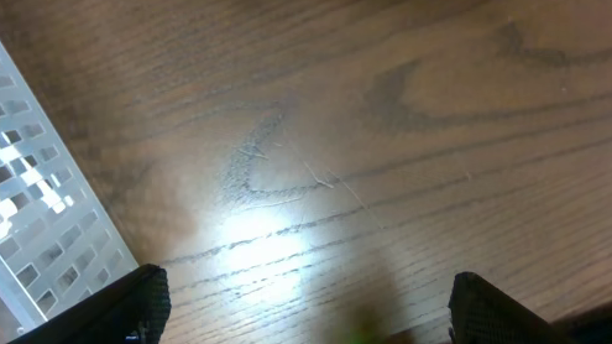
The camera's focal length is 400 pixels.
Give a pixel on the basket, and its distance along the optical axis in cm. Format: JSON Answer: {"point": [1, 167], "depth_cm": 17}
